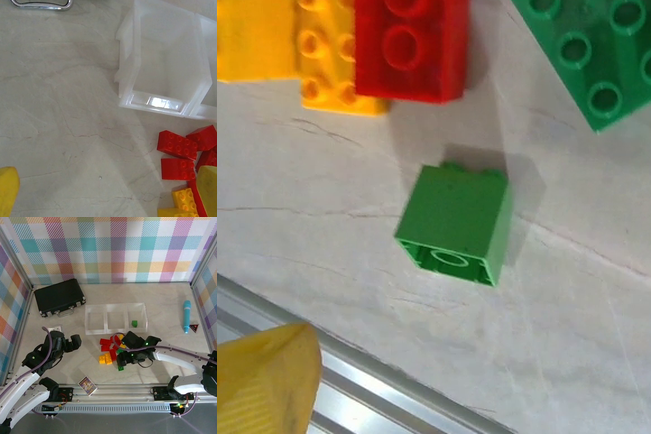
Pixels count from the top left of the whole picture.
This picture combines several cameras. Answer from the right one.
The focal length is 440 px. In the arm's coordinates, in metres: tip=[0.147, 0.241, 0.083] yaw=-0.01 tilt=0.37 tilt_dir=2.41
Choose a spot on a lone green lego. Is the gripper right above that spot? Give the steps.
Lone green lego: pixel (454, 223)
Going straight down, the gripper lands at: (544, 234)
Error right in the picture ≈ -0.025 m
Error up in the picture ≈ 0.010 m
Picture right, in the arm's axes = (cos(yaw), sin(yaw)) = (cos(-0.01), sin(-0.01)) = (1.000, -0.010)
Picture up, in the arm's axes = (-sin(yaw), cos(yaw)) = (0.010, 1.000)
Move = error right × picture right + error up × picture up = -0.025 × (1.000, -0.010) + 0.010 × (0.010, 1.000) = (-0.025, 0.010) m
Goal = tip + move = (0.147, 0.241) + (-0.025, 0.010) = (0.122, 0.251) m
Length of the move = √((-0.025)² + 0.010²) = 0.027 m
Lined up (within 0.02 m)? 0.027 ≥ 0.02, so no
